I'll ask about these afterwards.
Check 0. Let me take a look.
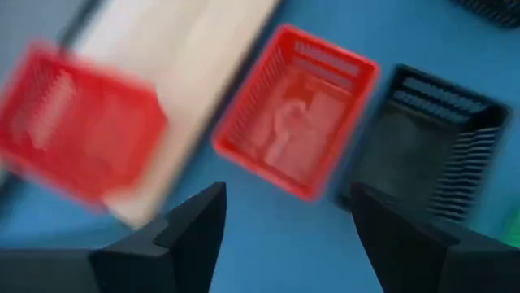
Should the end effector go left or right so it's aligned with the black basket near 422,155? right
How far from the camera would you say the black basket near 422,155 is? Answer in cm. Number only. 29.6
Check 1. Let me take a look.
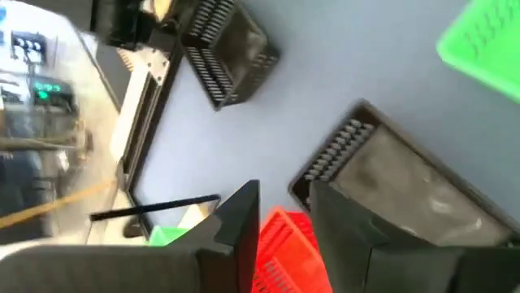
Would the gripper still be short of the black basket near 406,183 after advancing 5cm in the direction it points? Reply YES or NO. YES.
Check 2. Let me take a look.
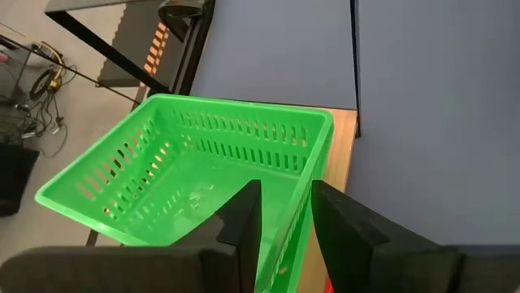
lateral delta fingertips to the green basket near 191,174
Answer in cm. left by 6.9
